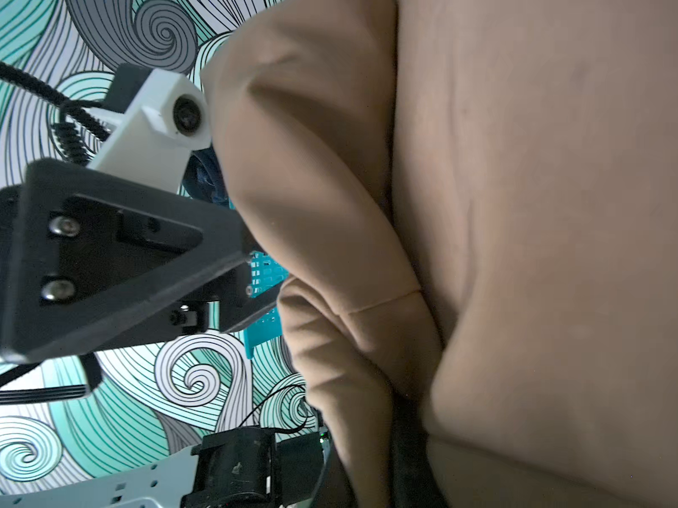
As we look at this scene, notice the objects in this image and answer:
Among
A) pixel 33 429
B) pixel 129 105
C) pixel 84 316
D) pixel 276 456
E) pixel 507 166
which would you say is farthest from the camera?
pixel 33 429

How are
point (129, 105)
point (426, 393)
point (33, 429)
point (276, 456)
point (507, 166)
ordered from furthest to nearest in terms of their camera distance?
point (33, 429)
point (276, 456)
point (129, 105)
point (426, 393)
point (507, 166)

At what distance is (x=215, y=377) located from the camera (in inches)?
25.67

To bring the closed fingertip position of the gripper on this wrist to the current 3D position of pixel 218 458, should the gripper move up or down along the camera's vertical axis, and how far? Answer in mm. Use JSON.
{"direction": "down", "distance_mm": 164}

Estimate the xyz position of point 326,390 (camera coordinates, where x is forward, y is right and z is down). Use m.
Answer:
(0.082, -0.003, 0.036)

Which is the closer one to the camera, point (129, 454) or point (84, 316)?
point (84, 316)

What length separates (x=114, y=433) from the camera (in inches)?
24.39

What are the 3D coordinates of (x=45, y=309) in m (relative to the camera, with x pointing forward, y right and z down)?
(0.105, -0.095, 0.017)

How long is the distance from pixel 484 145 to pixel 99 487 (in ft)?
1.41

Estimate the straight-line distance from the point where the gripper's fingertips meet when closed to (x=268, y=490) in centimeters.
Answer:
30.8

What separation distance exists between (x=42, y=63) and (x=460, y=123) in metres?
0.68

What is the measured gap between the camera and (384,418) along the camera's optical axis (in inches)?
3.03

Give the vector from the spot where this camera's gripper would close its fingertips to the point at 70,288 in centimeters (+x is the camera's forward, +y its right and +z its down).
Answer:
(1.4, -10.3, -3.9)

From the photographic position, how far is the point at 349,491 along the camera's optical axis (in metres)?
0.06

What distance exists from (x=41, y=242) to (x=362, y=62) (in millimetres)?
119

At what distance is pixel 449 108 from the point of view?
0.06 meters

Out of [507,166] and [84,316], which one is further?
[84,316]

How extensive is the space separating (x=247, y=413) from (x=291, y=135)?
74.0cm

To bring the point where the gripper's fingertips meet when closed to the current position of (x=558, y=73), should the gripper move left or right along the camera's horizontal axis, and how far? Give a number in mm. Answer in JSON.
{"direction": "right", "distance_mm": 25}

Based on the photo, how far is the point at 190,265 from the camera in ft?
0.36

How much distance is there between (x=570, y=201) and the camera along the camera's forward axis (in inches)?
1.70

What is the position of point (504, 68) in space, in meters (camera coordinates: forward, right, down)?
(0.048, 0.030, -0.031)

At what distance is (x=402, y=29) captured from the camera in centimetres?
8.0

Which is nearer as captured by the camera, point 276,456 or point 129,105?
point 129,105

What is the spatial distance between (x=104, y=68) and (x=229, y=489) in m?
0.60

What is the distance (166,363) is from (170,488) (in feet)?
1.22

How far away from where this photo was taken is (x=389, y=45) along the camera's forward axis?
8.2 centimetres
